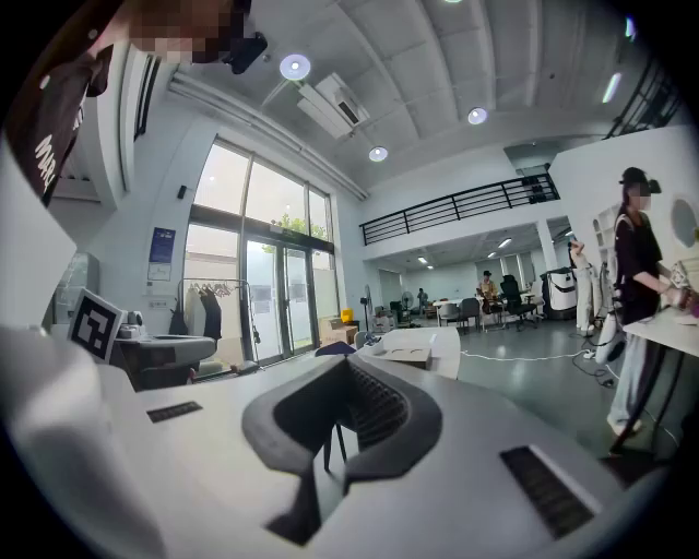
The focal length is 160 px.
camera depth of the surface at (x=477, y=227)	3.58 metres
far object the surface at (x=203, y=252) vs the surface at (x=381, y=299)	the surface at (x=381, y=299)
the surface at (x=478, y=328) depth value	3.14 metres
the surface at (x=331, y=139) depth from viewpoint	4.13 metres
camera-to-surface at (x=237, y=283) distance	2.42 metres
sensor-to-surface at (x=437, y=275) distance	7.55 metres
